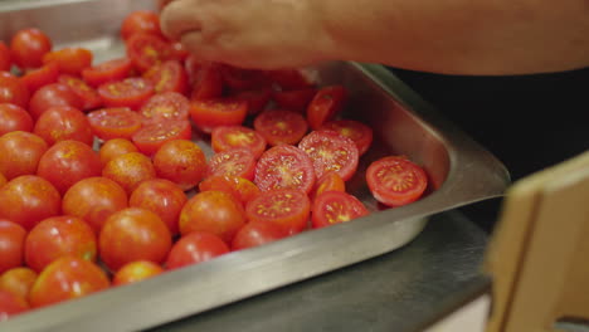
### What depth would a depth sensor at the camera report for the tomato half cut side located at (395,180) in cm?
52.7cm.

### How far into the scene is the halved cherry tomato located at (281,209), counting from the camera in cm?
49.2cm.

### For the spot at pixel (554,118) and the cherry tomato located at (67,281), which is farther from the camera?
The spot at pixel (554,118).

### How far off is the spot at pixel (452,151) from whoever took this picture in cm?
52.1cm.

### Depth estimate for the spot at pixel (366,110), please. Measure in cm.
61.1cm.

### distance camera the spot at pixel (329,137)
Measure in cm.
57.1cm.

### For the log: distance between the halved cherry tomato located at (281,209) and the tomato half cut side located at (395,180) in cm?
8.0cm.

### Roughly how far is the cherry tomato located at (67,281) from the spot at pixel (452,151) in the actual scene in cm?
24.0cm.

